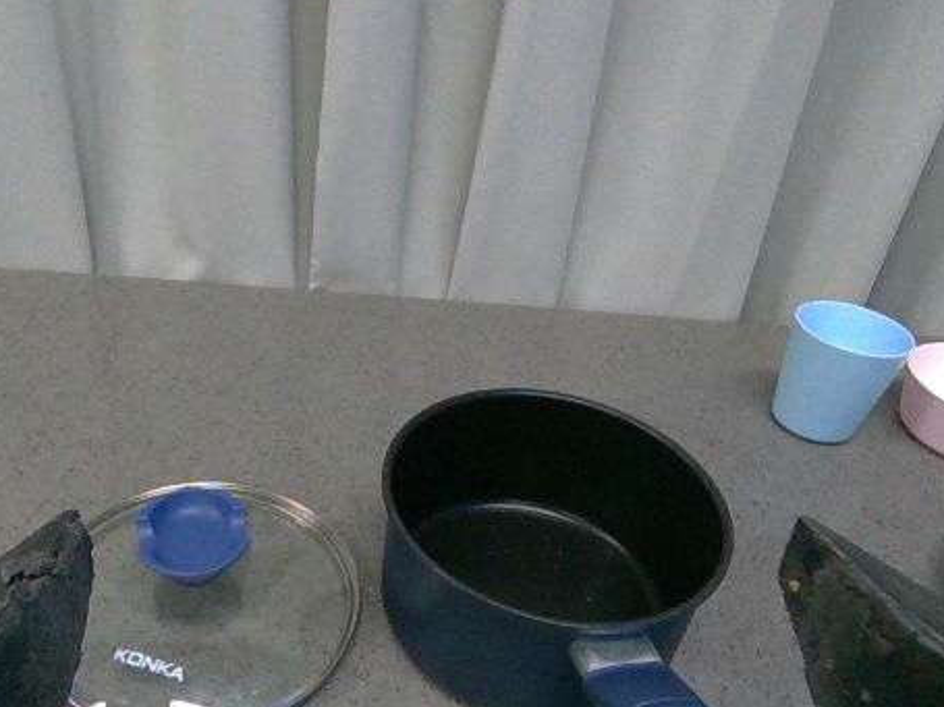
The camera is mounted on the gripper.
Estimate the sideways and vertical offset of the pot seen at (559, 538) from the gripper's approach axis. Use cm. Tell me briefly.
Go 11.1 cm right and 25.1 cm down.
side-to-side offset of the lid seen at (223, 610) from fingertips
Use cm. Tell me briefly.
Roughly 7.8 cm left for the lid seen at (223, 610).
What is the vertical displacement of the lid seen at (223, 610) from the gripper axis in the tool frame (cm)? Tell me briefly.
Estimate: 24.8 cm down.
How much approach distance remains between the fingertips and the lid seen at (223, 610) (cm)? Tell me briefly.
The lid seen at (223, 610) is 23.8 cm ahead.
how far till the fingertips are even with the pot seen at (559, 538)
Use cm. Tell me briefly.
Approximately 30.0 cm.
